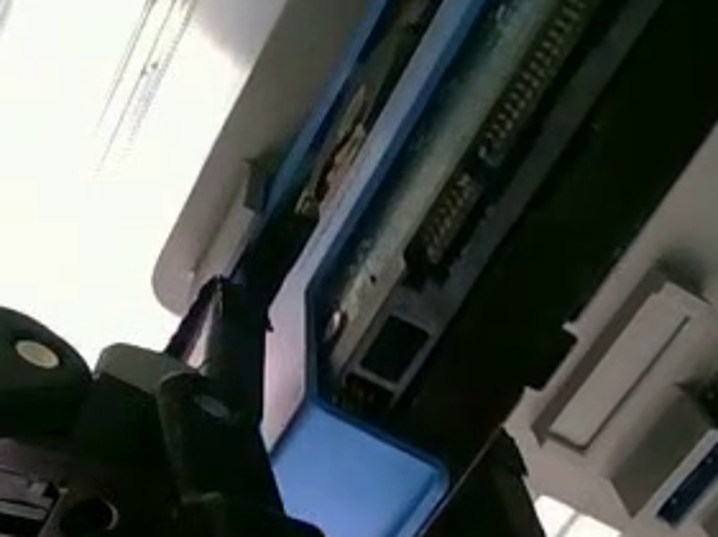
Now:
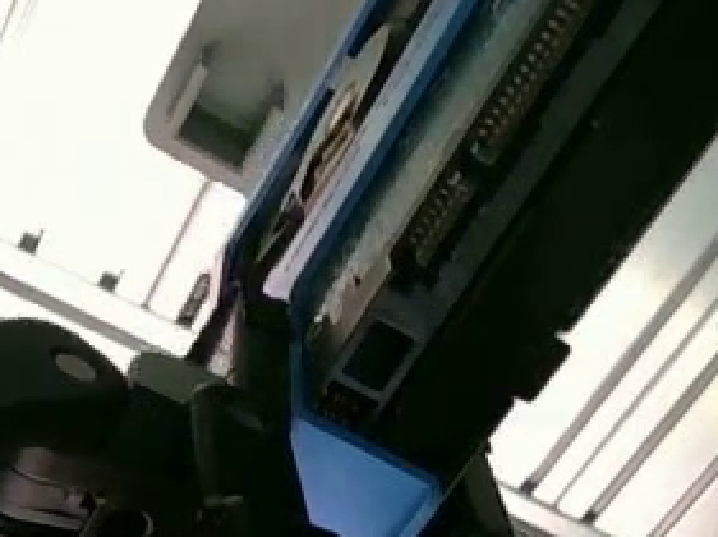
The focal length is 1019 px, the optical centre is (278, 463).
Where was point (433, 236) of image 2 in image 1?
moved
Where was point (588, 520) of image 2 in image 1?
out of view
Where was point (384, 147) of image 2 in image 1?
moved
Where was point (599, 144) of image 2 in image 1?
moved
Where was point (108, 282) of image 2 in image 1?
hidden
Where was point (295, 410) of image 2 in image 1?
moved
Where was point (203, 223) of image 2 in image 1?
hidden
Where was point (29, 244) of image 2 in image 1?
out of view
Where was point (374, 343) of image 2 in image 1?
moved
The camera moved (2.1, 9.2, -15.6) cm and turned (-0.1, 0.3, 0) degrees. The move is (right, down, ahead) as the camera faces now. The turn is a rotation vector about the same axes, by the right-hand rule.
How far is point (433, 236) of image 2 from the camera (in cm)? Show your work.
In image 1: it moved, so can't triangulate
Depth ≈ 12.0 cm
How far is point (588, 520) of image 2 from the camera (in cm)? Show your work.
In image 1: out of view, so can't triangulate
Depth ≈ 54.5 cm
